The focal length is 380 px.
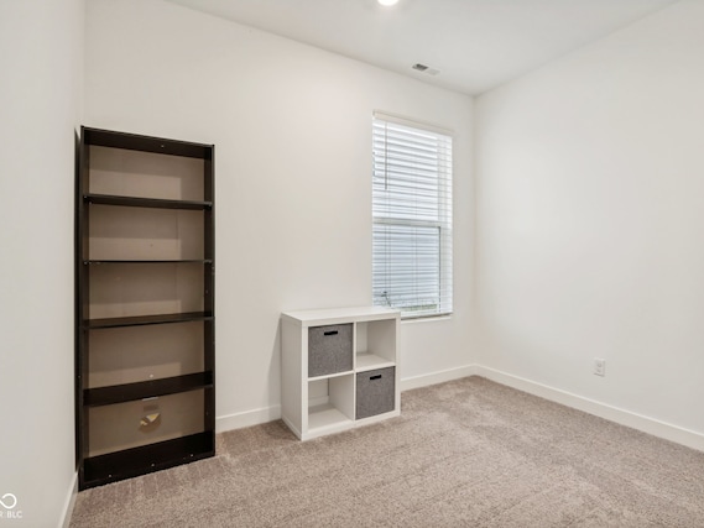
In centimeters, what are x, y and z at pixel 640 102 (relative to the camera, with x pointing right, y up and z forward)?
(197, 110, 256)

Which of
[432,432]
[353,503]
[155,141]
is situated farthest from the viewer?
[432,432]

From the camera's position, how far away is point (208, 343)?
2309mm

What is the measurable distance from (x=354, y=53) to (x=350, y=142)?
2.25 feet

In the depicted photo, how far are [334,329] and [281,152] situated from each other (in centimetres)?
133

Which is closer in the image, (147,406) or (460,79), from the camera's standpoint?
(147,406)

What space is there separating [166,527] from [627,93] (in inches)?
146

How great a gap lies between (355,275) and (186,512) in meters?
1.89

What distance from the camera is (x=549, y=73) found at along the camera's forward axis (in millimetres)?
3134

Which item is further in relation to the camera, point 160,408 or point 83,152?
point 160,408

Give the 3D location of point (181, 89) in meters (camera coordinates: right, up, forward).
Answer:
(-1.09, 1.11, 2.48)

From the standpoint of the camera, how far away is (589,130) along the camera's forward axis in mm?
2860

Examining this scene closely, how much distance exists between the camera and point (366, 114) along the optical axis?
3.18 metres

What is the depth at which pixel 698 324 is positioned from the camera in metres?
2.30

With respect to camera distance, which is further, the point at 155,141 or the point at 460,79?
the point at 460,79

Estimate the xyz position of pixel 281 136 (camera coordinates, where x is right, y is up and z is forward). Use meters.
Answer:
(-0.51, 0.93, 2.80)

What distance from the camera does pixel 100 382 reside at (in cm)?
222

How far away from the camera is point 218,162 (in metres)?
2.60

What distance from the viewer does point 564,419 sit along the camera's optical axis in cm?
274

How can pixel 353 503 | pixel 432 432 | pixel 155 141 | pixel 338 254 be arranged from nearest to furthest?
pixel 353 503 → pixel 155 141 → pixel 432 432 → pixel 338 254

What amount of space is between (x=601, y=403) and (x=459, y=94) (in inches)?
117

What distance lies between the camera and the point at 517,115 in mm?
3417

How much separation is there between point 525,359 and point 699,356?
4.10 feet
